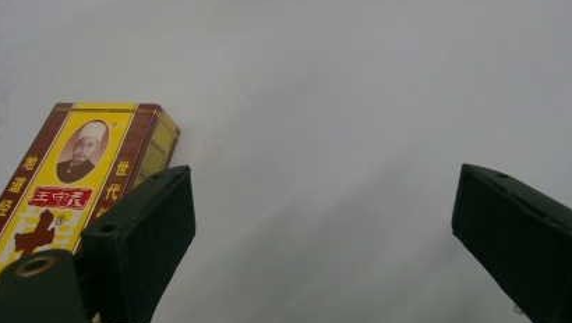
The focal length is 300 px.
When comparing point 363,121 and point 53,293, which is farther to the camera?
point 363,121

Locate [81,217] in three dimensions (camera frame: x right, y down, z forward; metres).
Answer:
(-0.083, 0.023, 0.122)

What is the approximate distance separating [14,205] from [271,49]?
0.487 feet

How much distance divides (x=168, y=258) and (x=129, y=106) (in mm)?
98

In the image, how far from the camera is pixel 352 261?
12.2 centimetres

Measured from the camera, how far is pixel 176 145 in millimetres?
161

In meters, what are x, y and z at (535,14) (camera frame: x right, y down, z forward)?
(0.141, -0.084, 0.168)

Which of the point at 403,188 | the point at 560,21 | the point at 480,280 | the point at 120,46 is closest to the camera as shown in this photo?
the point at 480,280

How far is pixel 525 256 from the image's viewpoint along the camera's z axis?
0.222ft

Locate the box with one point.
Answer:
(71, 183)

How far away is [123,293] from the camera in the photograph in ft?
0.197

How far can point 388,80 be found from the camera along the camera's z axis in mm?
161

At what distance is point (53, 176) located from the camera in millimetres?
134

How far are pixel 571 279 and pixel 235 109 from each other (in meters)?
0.147

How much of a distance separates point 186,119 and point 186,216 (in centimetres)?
9.3

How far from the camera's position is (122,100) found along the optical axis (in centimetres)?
18.2

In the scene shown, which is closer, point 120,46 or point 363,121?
point 363,121

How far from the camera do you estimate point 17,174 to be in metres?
0.137
